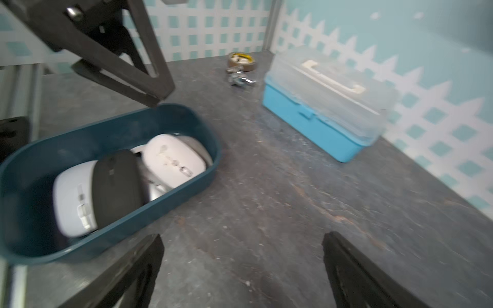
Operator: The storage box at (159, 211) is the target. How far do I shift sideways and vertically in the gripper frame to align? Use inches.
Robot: Left 4.5 in, then down 3.4 in.
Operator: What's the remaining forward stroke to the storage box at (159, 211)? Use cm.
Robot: 11.0 cm.
